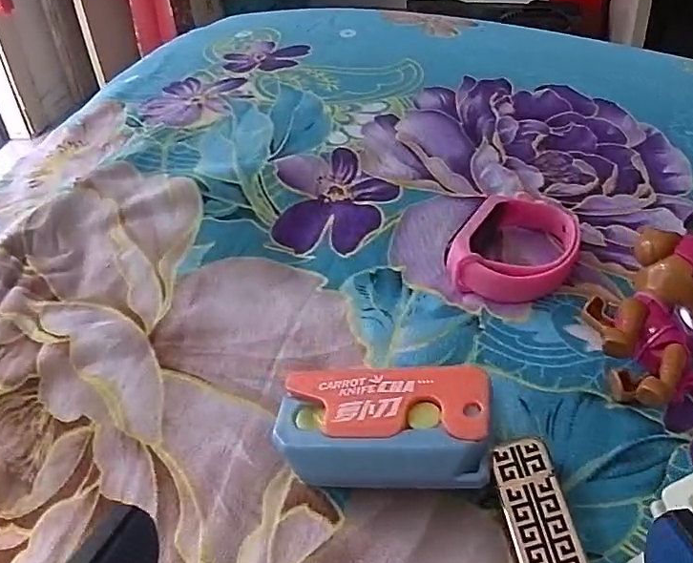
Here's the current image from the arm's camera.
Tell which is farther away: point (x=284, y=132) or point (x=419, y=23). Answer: point (x=419, y=23)
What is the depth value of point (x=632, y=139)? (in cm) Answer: about 31.9 centimetres
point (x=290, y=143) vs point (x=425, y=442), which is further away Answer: point (x=290, y=143)
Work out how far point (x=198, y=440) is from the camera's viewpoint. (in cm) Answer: about 20.2 centimetres
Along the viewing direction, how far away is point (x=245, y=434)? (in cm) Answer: about 20.2 centimetres
